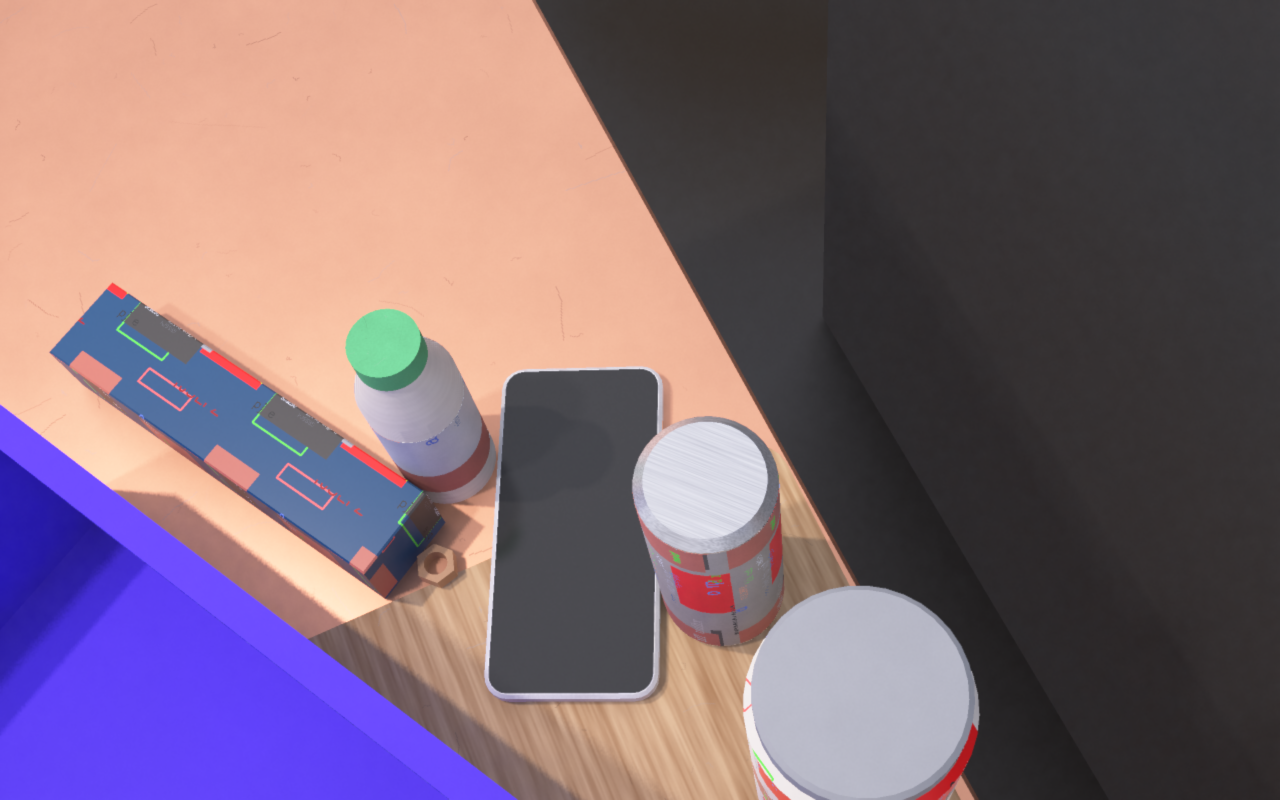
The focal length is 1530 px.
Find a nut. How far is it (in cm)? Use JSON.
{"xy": [433, 555], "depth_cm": 68.5}
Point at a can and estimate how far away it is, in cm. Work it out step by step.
Location: (713, 527)
Edge pixels: (644, 534), (780, 527)
Span in pixels = √((780 - 644)² + (534 - 527)²) = 136 px
True span ≈ 5.1 cm
Depth = focal length × true span / span in pixels = 1530 × 5.1 / 136 = 57.4 cm
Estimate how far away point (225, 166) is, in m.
0.790
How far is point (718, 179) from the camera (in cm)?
180.7
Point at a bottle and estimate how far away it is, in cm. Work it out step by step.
Location: (419, 407)
Edge pixels: (375, 432), (462, 377)
Span in pixels = √((462 - 375)² + (432 - 377)²) = 103 px
True span ≈ 4.2 cm
Depth = focal length × true span / span in pixels = 1530 × 4.2 / 103 = 62.4 cm
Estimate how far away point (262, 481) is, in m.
0.672
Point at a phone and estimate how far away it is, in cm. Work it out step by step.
Location: (573, 539)
Edge pixels: (571, 701), (576, 368)
Span in pixels = √((576 - 571)² + (701 - 368)²) = 333 px
True span ≈ 15.5 cm
Depth = focal length × true span / span in pixels = 1530 × 15.5 / 333 = 71.2 cm
